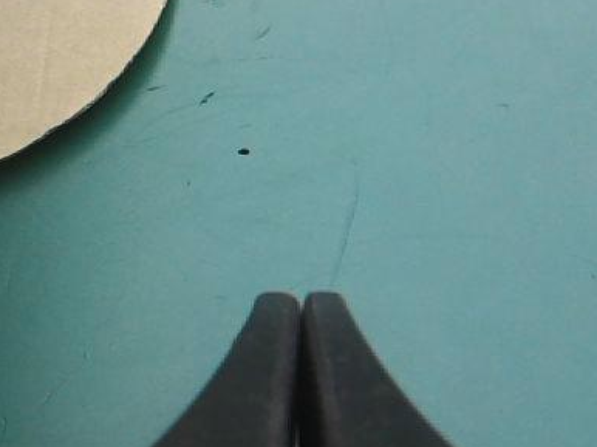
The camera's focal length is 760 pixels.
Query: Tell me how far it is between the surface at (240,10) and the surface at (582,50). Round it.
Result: 12 centimeters
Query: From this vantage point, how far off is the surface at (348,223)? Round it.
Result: 25 centimeters
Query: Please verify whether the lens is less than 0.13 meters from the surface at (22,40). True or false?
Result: False
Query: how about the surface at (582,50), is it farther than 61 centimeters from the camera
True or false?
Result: False
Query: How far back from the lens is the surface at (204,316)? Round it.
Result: 23 centimeters
